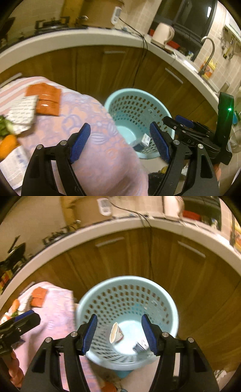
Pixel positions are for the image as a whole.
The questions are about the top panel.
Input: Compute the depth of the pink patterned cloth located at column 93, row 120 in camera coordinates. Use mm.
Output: Roughly 179 millimeters from the viewpoint.
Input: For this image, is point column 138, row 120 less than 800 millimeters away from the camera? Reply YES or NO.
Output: YES.
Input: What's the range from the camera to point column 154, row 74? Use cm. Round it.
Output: Looks like 58 centimeters.
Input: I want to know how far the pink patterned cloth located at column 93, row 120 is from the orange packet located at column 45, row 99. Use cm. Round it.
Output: Somewhere around 11 centimeters.
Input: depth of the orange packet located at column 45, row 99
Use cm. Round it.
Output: Close to 14 centimeters.
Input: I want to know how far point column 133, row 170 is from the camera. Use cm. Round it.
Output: Point column 133, row 170 sits about 14 centimeters away.
